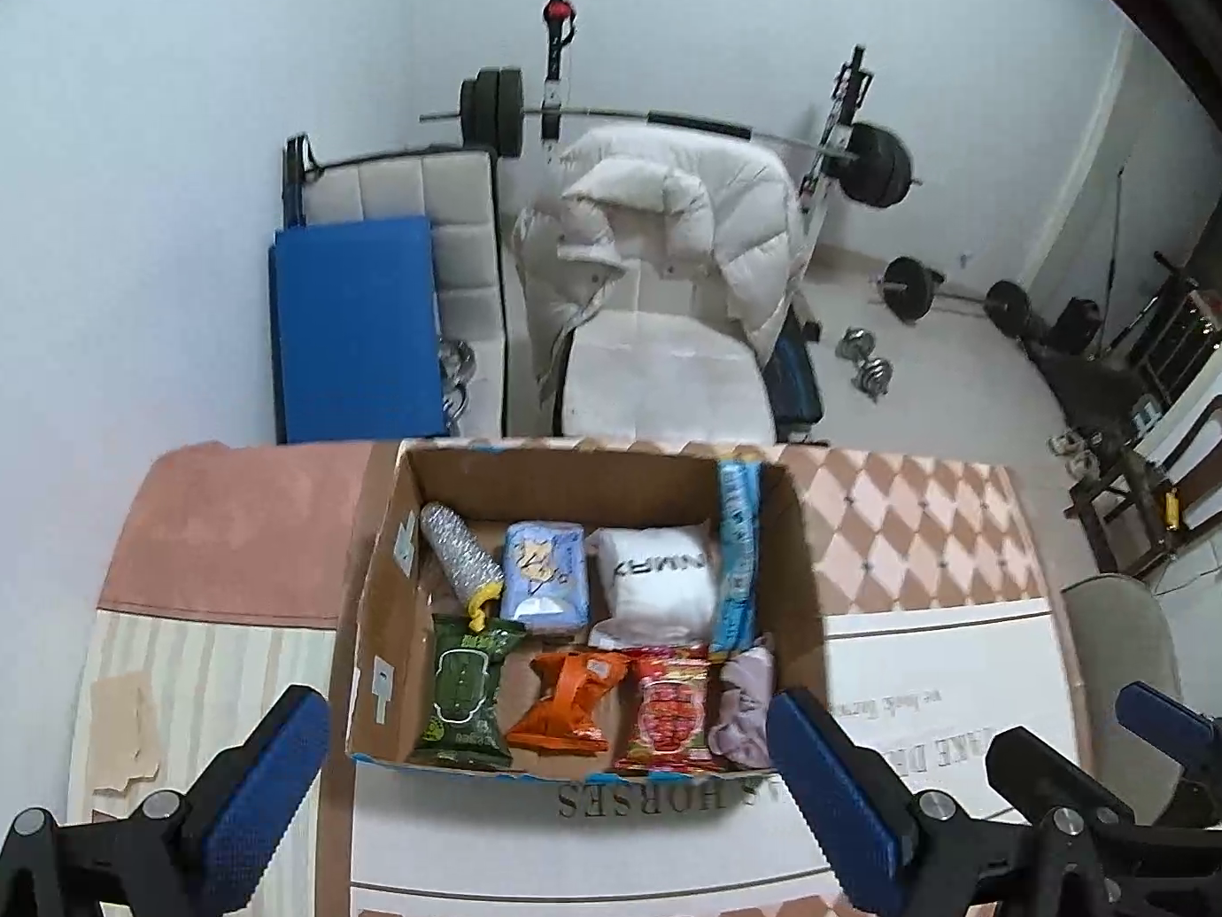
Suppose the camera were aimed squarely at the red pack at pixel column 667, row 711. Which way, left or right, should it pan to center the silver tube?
left
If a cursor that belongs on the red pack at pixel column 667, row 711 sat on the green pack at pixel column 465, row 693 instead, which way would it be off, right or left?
left
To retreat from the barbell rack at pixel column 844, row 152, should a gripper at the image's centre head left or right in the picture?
left
